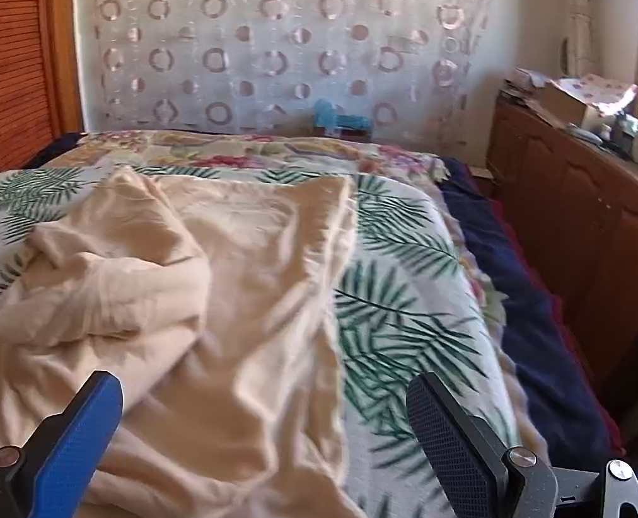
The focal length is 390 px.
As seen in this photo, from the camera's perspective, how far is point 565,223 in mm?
1397

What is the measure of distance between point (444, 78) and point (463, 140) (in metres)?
0.383

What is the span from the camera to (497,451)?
0.076 metres

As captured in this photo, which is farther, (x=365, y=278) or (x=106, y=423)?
(x=365, y=278)

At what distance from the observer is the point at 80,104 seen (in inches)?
81.09

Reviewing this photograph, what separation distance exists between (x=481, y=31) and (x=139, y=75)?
1983 millimetres

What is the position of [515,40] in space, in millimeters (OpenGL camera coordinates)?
(1155, 1231, -1799)

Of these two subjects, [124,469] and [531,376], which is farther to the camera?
[531,376]

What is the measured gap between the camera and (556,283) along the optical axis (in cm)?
144.3

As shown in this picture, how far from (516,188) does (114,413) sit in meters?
2.056

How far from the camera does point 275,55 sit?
1964mm

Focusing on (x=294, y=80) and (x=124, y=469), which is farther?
(x=294, y=80)

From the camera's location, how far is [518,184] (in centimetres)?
179.2

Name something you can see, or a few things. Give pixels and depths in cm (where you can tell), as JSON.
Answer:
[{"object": "palm-leaf bed sheet", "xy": [405, 295], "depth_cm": 28.9}, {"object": "beige garment", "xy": [205, 283]}, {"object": "cluttered wooden cabinet", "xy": [613, 234]}]

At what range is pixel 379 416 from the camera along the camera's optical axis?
0.653ft

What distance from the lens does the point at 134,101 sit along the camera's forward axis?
2096 mm

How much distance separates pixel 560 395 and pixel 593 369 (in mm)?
779

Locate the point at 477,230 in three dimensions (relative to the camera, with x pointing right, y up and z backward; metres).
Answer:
(0.474, 0.085, -1.115)
